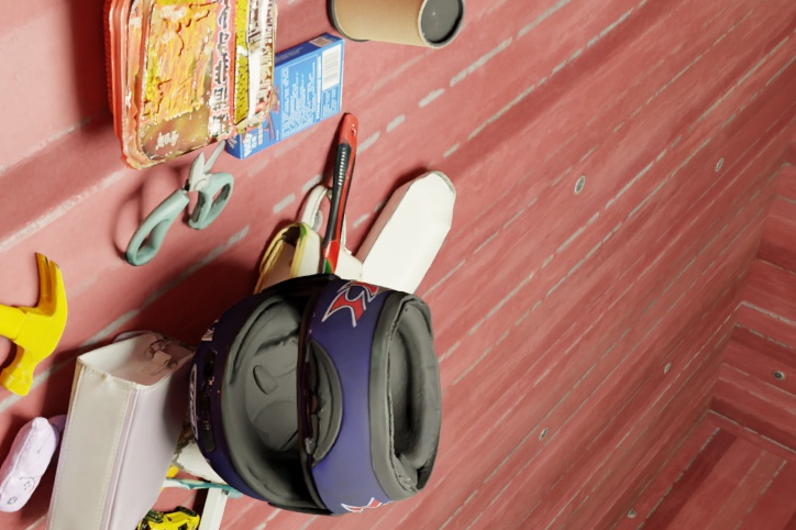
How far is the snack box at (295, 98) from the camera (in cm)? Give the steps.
Edge pixels: (226, 150), (344, 40)
Real span ≈ 16.7 cm
Span in pixels = √((344 − 226)² + (150 − 40)²) = 161 px
Focal length ≈ 1010 px
Distance from the camera = focal length × real span ÷ span in pixels = 1010 × 16.7 ÷ 161 = 104.8 cm
